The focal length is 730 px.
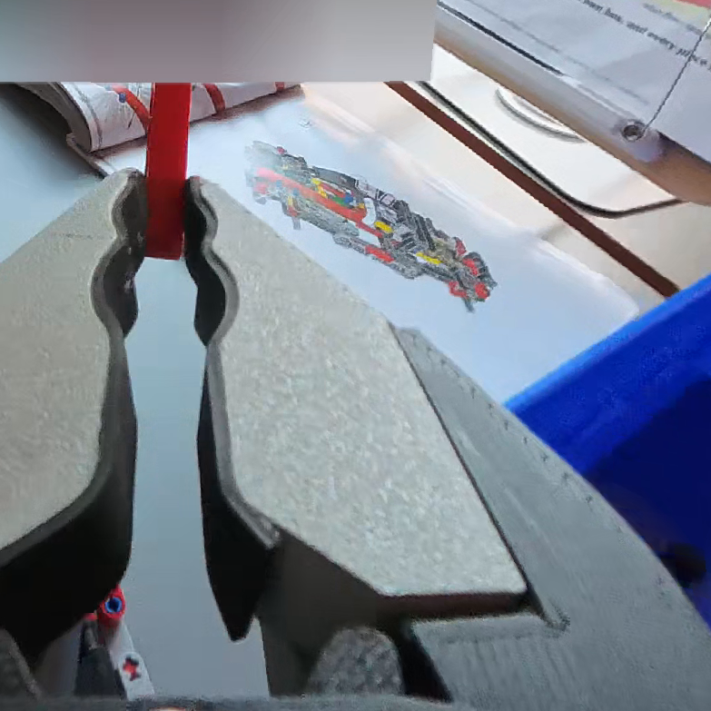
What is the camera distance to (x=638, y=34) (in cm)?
44.8

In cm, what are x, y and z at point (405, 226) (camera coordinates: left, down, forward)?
(-2.1, -7.7, 42.9)

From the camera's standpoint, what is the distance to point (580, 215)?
1.674 feet

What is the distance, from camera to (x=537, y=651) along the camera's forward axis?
70mm

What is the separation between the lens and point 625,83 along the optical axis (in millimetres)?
447

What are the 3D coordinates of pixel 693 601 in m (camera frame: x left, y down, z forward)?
(-0.115, 0.086, 0.330)

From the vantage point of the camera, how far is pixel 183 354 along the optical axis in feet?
1.024

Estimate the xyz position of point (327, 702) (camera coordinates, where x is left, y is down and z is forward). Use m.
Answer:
(0.003, 0.025, 0.059)

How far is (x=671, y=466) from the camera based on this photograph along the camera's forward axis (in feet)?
1.235

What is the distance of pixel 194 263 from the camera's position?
0.404 ft

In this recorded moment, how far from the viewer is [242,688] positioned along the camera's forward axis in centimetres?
23.8

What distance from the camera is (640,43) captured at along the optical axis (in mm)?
447
